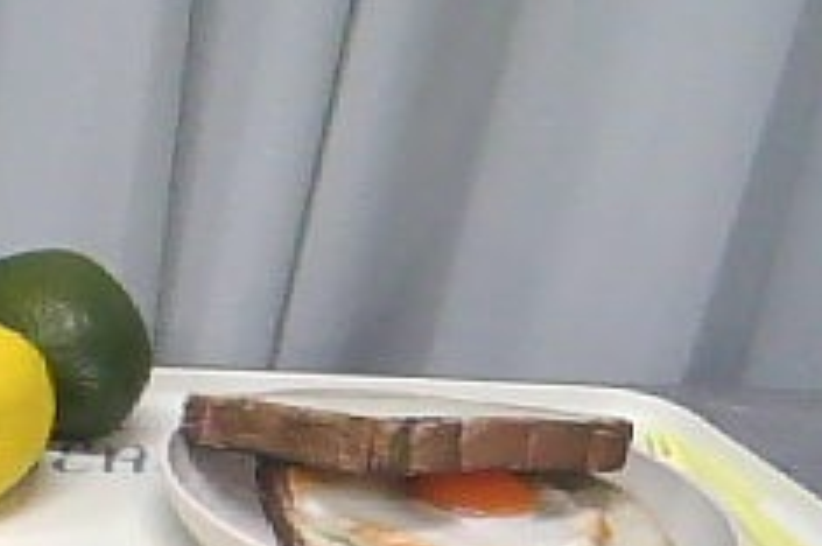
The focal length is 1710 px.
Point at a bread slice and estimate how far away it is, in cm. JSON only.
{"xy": [285, 428], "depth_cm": 56.3}
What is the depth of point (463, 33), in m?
0.769
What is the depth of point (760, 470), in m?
0.702
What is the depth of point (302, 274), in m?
0.786
